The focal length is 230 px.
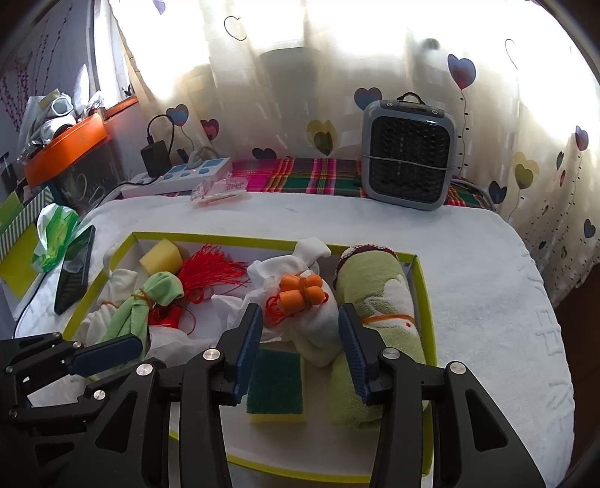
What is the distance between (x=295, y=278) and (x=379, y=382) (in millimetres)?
75

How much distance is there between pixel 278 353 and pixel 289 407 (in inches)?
1.21

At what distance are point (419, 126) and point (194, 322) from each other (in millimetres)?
288

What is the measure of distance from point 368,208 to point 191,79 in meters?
0.408

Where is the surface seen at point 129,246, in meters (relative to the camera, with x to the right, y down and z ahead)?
(-0.181, -0.006, 0.200)

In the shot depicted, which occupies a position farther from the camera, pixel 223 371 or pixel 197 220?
pixel 197 220

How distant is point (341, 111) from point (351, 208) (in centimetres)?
18.4

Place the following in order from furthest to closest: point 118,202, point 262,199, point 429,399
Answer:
1. point 118,202
2. point 262,199
3. point 429,399

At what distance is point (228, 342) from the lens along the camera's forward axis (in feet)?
0.280

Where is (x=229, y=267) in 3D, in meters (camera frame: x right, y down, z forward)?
(-0.055, 0.012, 0.178)

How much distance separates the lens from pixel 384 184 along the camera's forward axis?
0.259m

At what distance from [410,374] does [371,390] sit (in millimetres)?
15

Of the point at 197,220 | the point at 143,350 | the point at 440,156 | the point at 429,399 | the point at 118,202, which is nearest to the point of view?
the point at 429,399

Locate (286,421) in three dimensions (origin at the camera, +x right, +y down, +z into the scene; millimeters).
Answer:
(-7, 99, 109)

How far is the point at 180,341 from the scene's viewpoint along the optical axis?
13.2 centimetres

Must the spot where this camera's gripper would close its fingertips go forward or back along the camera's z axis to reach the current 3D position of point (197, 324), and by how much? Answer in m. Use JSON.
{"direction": "forward", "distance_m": 0.030}

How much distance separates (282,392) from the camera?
0.100 meters

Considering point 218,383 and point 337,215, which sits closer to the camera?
point 218,383

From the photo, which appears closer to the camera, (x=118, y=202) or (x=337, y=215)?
(x=337, y=215)

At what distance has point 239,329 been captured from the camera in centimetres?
9.5

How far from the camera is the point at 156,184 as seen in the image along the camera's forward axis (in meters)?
0.357

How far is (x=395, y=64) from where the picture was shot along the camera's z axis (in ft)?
0.775

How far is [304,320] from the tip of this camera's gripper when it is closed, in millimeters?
5

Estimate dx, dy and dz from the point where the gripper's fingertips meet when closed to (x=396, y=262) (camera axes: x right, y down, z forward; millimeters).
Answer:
(62, -30, 10)

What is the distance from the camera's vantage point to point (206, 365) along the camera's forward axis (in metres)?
0.070

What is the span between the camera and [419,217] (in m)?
0.247

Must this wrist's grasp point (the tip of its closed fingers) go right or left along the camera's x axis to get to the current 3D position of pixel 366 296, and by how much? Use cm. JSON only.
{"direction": "right", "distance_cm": 3.7}
